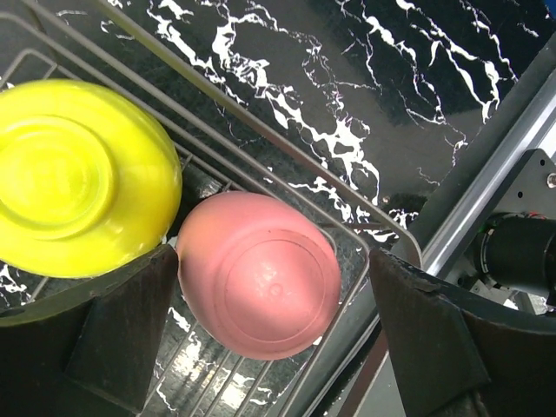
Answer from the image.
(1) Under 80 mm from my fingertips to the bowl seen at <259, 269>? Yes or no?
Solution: Yes
